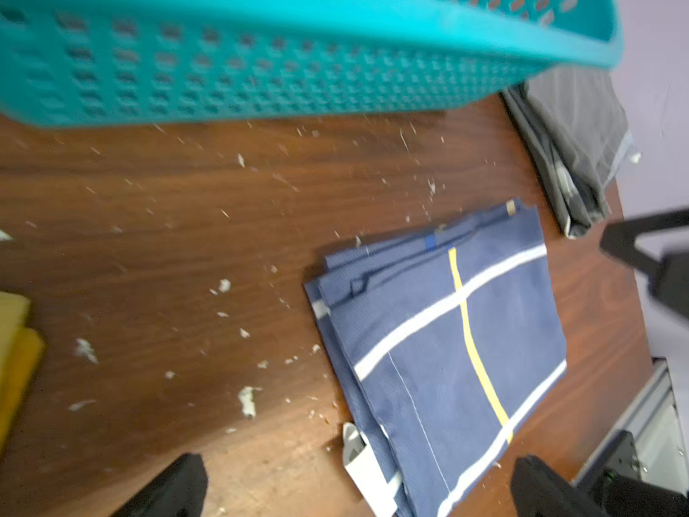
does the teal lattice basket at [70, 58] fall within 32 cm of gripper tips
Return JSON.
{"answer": true}
